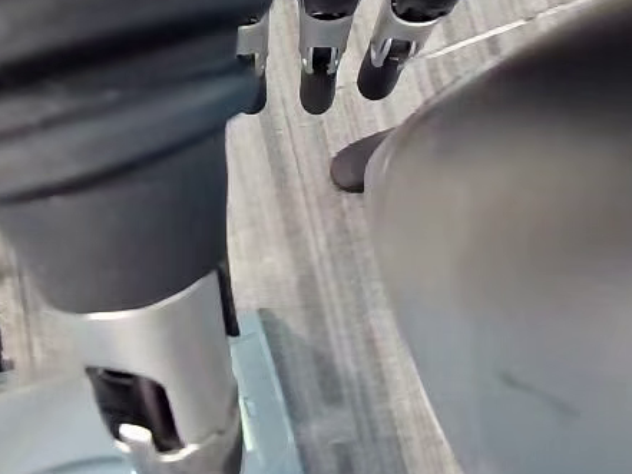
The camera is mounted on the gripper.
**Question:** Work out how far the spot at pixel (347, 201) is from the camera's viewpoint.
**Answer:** ~56.6 centimeters.

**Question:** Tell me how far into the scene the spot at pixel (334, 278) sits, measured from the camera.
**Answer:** ~56.8 centimeters.

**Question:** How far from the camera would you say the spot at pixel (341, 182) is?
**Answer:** ~55.7 centimeters.

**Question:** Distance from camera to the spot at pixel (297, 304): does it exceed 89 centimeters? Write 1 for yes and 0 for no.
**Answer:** 0

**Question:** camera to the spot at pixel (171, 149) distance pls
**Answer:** ~5.1 centimeters.

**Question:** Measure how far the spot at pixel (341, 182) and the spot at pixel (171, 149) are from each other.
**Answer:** ~51.2 centimeters.

